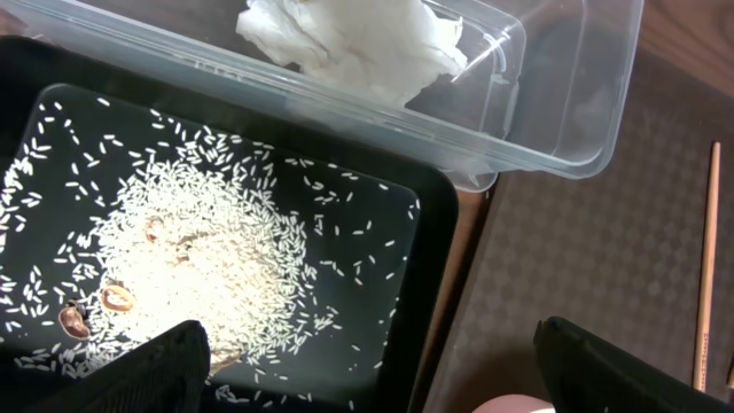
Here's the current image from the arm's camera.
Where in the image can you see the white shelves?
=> This photo doesn't show any white shelves.
Which is nearer to us in this shot, the surface at (100, 54) or the surface at (406, 54)?
=> Of the surface at (100, 54) and the surface at (406, 54), the camera is closer to the surface at (100, 54).
So how far away from us is the surface at (268, 195) in this picture? [mm]
=> Looking through the camera, the surface at (268, 195) is about 246 millimetres away.
Estimate the distance from the camera to the rice at (196, 264). [mm]
=> The range from the camera to the rice at (196, 264) is 235 millimetres.
